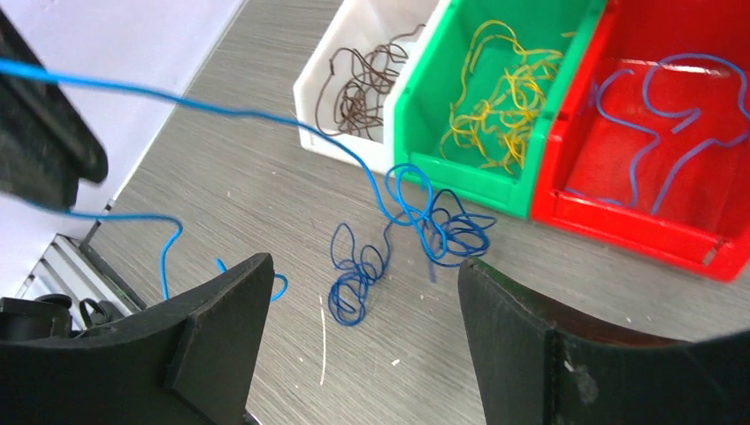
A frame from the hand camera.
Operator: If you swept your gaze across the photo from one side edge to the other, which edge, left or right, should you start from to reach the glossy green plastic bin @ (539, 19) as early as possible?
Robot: right
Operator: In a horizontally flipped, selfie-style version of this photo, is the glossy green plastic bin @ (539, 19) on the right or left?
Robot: left
